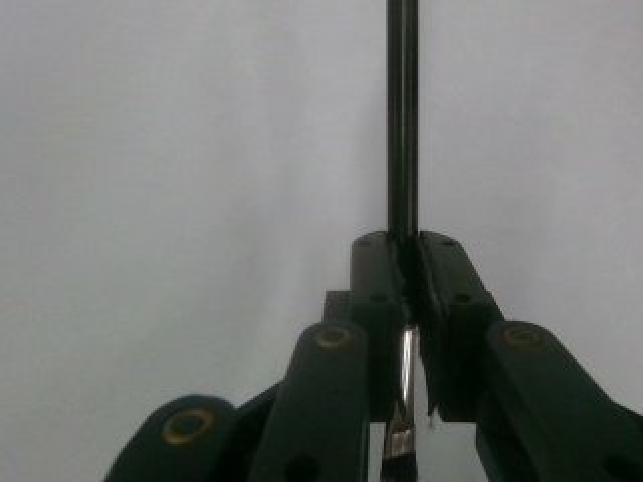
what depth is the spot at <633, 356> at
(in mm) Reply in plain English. The spot at <633, 356> has a depth from the camera of 151 millimeters.
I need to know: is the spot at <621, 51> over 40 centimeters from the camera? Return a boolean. false
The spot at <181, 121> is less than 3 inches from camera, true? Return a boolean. false
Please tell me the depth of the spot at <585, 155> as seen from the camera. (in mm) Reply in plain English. Seen from the camera, the spot at <585, 155> lies at a depth of 164 millimeters.
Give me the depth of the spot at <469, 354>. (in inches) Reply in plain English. The spot at <469, 354> has a depth from the camera of 2.7 inches.
